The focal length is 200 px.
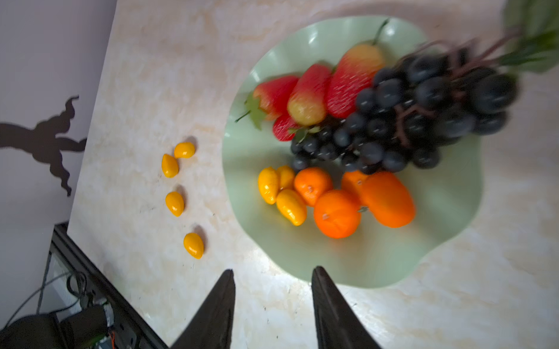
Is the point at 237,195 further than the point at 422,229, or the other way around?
the point at 237,195

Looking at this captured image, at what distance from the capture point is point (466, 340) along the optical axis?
190mm

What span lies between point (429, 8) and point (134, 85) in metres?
0.502

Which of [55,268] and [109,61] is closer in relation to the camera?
[109,61]

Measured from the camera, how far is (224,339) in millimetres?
80

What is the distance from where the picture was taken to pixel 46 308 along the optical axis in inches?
20.24

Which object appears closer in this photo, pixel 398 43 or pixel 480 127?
pixel 480 127

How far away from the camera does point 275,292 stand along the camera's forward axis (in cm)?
26.5

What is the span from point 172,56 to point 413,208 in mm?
430

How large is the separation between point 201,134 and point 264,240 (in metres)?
0.208

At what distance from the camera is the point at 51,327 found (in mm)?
306

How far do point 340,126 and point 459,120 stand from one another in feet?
0.292

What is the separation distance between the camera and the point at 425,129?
14.0 cm

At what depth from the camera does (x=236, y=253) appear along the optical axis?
291mm

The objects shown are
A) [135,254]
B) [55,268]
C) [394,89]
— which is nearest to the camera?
[394,89]

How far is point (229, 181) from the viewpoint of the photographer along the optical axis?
0.217m

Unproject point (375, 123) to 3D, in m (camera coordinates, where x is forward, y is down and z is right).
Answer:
(0.159, -0.038, 0.075)

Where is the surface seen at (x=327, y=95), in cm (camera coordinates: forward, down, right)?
(18.4, -7.0, 4.4)

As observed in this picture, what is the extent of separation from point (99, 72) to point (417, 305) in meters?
0.776

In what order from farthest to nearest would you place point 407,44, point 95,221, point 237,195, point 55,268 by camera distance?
point 55,268 → point 95,221 → point 237,195 → point 407,44

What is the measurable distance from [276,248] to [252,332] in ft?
0.509

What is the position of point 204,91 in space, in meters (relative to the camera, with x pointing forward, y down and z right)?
(0.323, -0.130, -0.125)

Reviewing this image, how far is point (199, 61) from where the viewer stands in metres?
0.330
